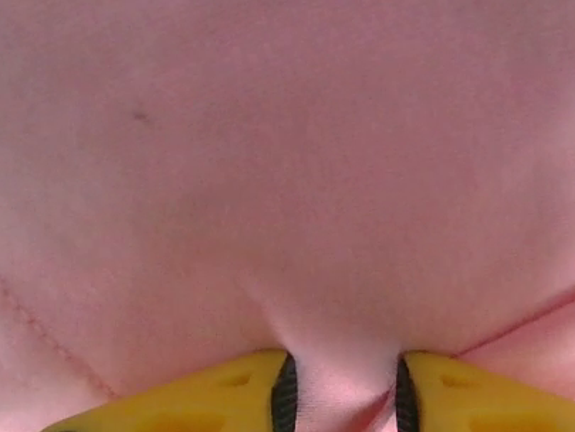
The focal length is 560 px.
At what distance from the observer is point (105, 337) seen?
0.101m

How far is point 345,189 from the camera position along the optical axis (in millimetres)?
84

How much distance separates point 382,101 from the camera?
0.077 metres

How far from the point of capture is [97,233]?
3.62 inches

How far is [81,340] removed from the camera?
10.2cm

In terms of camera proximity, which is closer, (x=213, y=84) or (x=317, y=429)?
(x=213, y=84)

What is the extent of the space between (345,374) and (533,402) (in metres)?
0.036

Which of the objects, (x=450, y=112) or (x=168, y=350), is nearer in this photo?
(x=450, y=112)

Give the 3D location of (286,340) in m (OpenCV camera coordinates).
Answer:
(0.000, 0.021, 0.098)

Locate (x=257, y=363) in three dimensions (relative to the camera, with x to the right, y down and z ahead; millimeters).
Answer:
(-4, 22, 87)

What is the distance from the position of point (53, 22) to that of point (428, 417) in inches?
2.83

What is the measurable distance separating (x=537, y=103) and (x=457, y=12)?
0.058 ft

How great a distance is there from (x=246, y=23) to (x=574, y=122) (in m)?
0.049

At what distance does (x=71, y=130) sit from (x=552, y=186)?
0.237 ft

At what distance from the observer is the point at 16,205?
90mm

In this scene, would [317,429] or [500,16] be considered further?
[317,429]

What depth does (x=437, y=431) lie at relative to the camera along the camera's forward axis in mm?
68

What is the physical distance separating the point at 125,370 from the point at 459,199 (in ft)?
0.212

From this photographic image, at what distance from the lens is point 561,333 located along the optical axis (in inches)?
3.68

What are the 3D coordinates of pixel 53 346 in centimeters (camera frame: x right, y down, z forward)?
(-4.0, 2.2, 10.3)

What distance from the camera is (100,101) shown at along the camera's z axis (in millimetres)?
82
